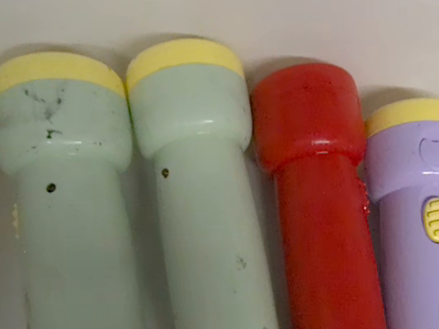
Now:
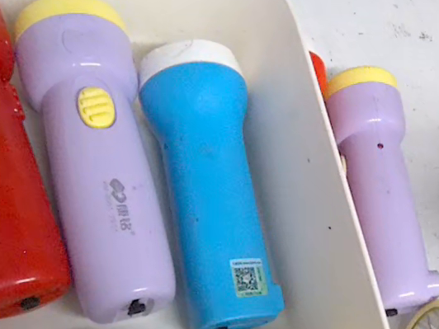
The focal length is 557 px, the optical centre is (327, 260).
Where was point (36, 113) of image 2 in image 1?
[375, 208]
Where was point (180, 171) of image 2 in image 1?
out of view
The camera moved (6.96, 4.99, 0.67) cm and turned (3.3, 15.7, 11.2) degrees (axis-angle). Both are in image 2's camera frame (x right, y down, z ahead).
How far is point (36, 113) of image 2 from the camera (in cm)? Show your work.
In image 1: (375, 208)
Lens distortion: small, but non-square pixels can throw off triangulation
Estimated depth ~ 22.5 cm
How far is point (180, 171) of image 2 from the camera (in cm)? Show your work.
In image 1: out of view, so can't triangulate
Estimated depth ~ 23.2 cm
